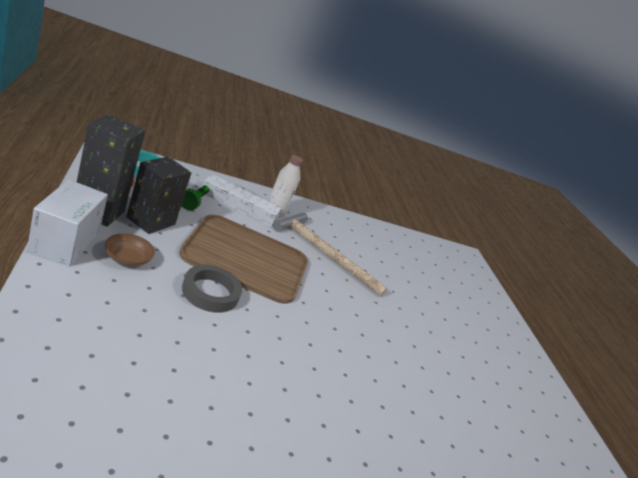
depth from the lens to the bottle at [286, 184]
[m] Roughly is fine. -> 1.31
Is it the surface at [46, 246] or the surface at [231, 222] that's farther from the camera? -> surface at [231, 222]
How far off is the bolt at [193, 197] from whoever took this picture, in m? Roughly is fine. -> 1.21
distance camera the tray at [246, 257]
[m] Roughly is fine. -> 1.16
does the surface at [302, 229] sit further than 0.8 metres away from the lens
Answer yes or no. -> yes
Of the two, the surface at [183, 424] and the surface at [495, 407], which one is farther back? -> surface at [495, 407]
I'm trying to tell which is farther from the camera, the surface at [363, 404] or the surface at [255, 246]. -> surface at [255, 246]
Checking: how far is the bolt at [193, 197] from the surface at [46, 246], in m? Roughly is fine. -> 0.36
